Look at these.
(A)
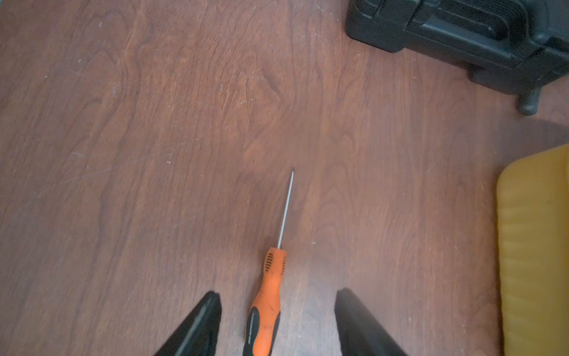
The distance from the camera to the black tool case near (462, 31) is 19.6 centimetres.
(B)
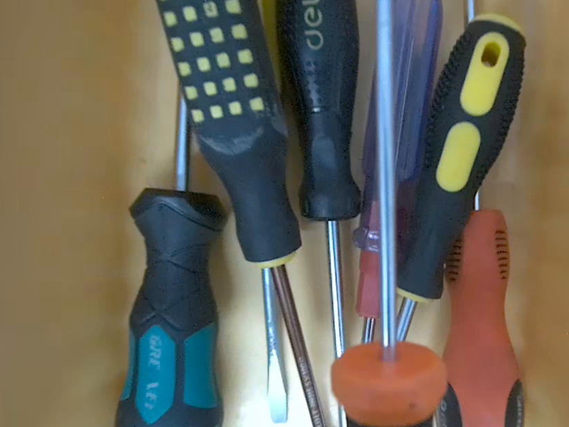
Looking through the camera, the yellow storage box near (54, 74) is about 14.4 centimetres away.
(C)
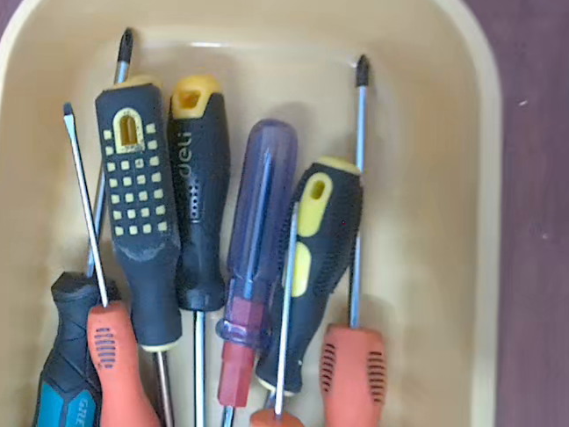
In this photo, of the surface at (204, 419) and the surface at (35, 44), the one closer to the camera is the surface at (35, 44).
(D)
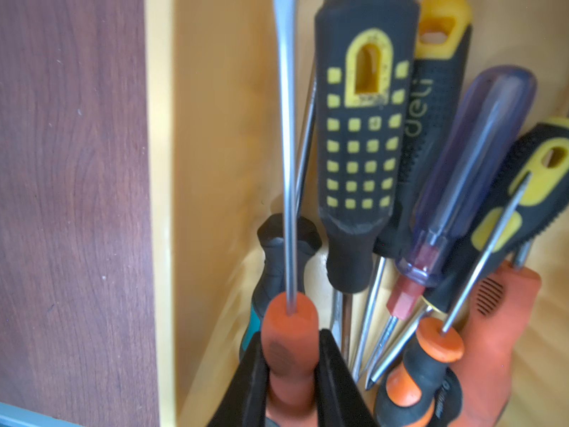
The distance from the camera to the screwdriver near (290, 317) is 7.4 centimetres.
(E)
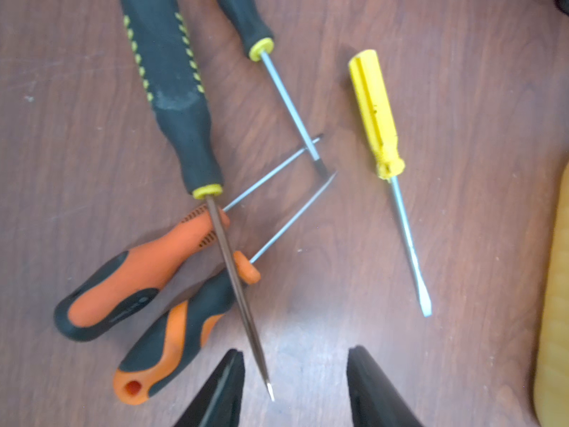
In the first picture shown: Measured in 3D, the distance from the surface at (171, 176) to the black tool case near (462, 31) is 31.1 centimetres.
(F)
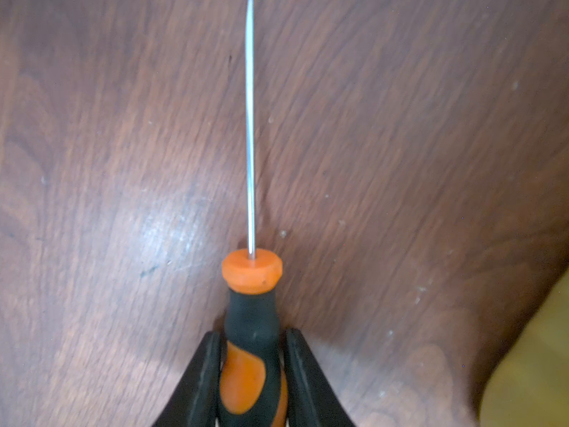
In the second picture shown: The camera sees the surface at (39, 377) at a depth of 13.8 centimetres.
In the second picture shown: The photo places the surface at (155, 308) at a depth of 15.5 centimetres.
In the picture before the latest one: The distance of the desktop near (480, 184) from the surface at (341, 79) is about 12.0 centimetres.
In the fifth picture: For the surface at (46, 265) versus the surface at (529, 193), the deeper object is the surface at (529, 193).
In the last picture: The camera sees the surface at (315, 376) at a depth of 6.4 centimetres.
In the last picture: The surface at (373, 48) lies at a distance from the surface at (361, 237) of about 5.6 centimetres.
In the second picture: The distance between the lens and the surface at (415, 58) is 15.0 centimetres.
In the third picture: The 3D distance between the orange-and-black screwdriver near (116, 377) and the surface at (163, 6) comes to 13.8 centimetres.
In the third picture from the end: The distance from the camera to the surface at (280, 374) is 7.3 centimetres.
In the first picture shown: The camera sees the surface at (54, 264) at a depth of 16.2 centimetres.
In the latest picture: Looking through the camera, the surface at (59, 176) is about 7.2 centimetres away.
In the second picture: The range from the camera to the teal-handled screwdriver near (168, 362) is 15.2 centimetres.
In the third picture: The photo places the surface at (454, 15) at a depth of 19.8 centimetres.
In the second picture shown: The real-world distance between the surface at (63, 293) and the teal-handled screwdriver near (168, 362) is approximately 3.4 centimetres.
